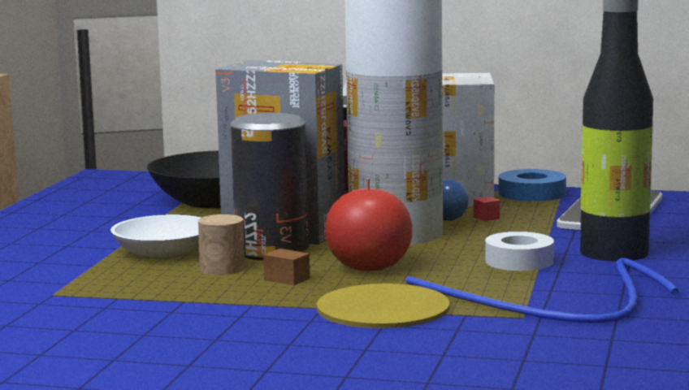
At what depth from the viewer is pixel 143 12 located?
197.24 inches

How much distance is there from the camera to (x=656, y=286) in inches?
45.69

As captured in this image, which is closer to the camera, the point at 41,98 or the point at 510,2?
the point at 510,2

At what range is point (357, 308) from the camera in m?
1.102

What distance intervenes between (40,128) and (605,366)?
14.624ft

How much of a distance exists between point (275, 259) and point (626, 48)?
0.346 metres

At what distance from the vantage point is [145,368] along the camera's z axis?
0.993 metres

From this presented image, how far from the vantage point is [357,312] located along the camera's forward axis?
1.092 meters

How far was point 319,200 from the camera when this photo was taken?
51.06 inches

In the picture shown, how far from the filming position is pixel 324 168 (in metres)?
1.302

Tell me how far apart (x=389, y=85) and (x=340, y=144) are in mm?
94

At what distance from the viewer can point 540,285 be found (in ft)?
3.835

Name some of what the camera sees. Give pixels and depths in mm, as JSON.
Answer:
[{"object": "can", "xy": [270, 182], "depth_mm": 1235}, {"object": "coaster", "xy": [383, 305], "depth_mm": 1107}]

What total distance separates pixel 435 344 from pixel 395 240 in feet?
0.568

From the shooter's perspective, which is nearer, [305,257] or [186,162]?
[305,257]

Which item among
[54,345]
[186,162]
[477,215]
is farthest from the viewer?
[186,162]

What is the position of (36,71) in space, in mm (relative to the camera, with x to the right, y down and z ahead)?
(-1119, -451, 5183)

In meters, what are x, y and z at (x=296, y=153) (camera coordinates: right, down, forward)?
(-0.041, -0.036, 1.242)
